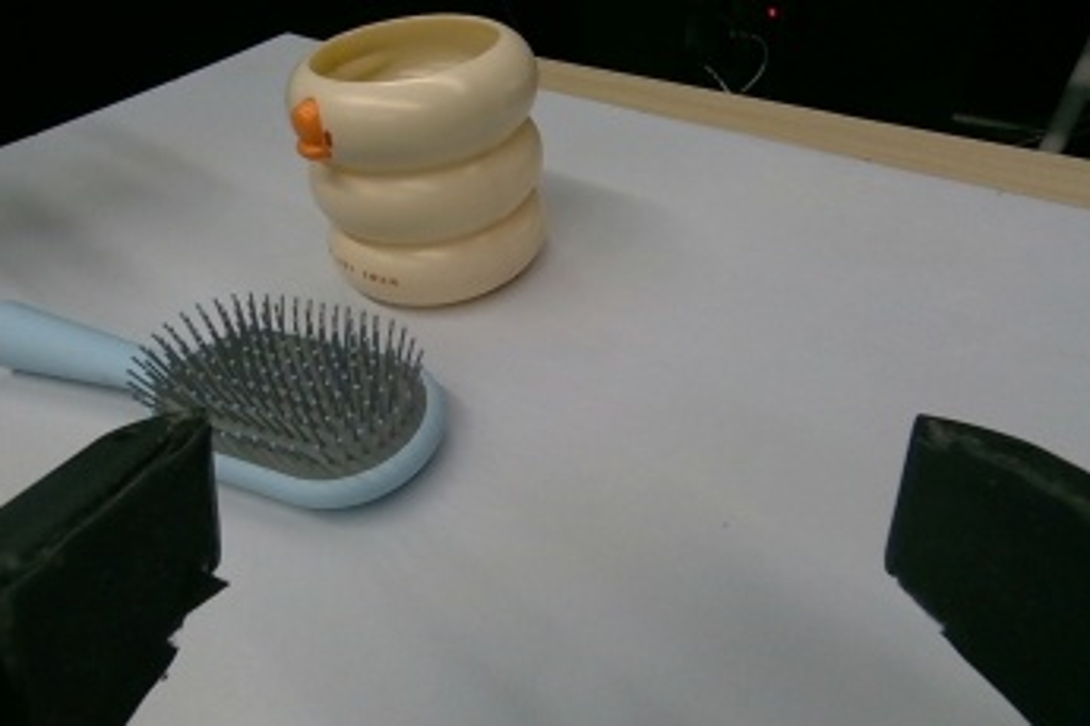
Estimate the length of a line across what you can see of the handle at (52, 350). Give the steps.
True span ≈ 2.6 cm
Edges: (46, 374), (61, 316)
Span in pixels = √((61 − 46)² + (374 − 316)²) = 60 px
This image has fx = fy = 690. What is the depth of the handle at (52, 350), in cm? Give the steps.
Depth = focal length × true span ÷ span in pixels = 690 × 2.6 ÷ 60 = 29.9 cm
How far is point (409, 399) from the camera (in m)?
0.239
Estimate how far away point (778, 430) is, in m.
0.238
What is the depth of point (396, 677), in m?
0.190
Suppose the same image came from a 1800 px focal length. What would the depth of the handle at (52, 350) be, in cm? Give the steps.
Depth = focal length × true span ÷ span in pixels = 1800 × 2.6 ÷ 60 = 78.0 cm
